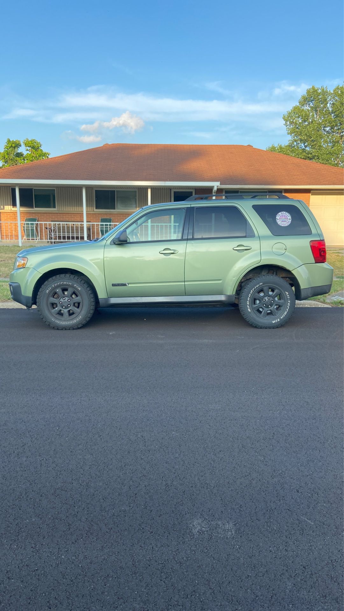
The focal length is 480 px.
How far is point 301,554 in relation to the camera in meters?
2.39

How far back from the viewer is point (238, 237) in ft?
23.7

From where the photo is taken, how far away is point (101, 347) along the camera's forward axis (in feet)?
20.3

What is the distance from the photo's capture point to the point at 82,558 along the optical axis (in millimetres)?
2350

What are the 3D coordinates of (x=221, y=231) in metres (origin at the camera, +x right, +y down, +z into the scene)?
(0.76, -1.12, 7.28)

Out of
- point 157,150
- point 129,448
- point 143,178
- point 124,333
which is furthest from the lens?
point 157,150

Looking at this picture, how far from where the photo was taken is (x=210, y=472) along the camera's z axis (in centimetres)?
313

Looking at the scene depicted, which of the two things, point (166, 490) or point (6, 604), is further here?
point (166, 490)

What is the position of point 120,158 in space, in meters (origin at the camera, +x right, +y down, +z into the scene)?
(-2.61, -7.51, 24.31)

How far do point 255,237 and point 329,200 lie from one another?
17.3 meters

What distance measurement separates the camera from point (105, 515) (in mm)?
2684

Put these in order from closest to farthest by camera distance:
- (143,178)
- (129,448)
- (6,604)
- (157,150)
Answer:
(6,604)
(129,448)
(143,178)
(157,150)

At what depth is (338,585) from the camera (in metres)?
2.21

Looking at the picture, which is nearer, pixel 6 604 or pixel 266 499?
pixel 6 604

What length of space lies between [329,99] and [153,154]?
993 inches

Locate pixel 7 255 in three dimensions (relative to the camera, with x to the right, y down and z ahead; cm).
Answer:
(-583, -178, 1689)

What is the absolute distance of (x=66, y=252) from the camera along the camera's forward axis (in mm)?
7059

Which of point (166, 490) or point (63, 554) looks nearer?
point (63, 554)

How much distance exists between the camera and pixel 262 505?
109 inches

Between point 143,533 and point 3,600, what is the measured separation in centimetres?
73

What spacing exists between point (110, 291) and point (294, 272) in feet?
9.10

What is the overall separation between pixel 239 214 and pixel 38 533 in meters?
5.72

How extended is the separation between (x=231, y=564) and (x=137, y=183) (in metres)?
18.2
